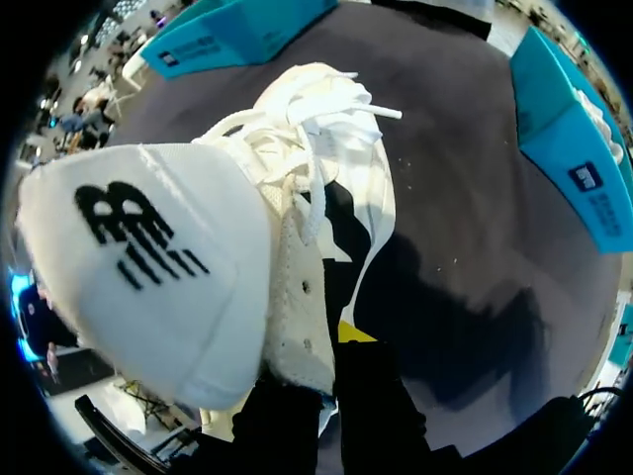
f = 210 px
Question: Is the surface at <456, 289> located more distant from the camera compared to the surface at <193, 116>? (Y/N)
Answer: N

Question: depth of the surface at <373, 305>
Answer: around 197 mm

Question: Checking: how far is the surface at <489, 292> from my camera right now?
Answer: around 179 mm

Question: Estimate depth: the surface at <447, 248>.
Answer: around 190 mm

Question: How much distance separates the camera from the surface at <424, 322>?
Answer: around 189 mm

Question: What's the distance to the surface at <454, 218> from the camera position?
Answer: around 190 mm

